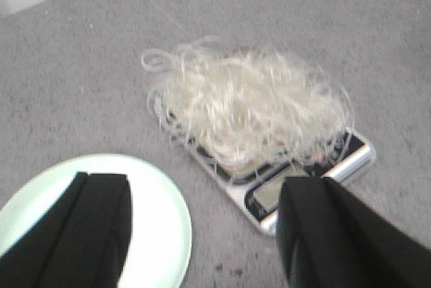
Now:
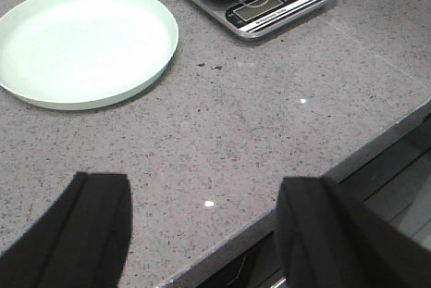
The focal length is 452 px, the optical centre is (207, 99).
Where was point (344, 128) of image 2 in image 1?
out of view
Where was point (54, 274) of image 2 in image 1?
on the gripper
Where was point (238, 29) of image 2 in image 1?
[259, 223]
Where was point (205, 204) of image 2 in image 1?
out of view
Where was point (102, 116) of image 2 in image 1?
out of view
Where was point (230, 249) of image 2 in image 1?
out of view
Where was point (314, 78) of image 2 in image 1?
out of view
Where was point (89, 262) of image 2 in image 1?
on the gripper
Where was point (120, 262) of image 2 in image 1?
on the gripper
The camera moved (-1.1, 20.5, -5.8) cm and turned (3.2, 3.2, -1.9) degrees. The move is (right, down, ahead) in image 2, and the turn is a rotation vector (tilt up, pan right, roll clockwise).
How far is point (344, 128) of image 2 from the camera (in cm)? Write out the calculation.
Same point in image 1: out of view, so can't triangulate
Depth ≈ 39.2 cm
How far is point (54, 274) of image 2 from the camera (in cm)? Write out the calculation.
Same point in image 1: it moves with the camera, so can't triangulate
Depth ≈ 7.8 cm
